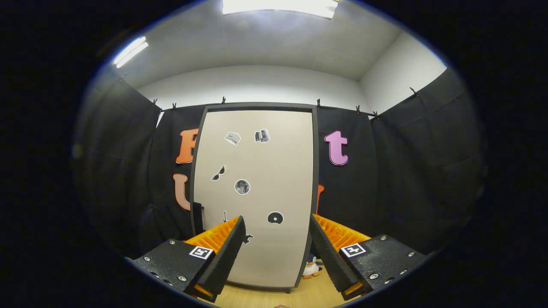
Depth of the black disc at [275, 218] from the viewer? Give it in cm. 28 centimeters
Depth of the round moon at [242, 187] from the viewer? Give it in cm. 30 centimeters
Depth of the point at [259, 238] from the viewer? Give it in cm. 27 centimeters
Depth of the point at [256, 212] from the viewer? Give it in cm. 28 centimeters
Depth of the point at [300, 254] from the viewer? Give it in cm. 26 centimeters
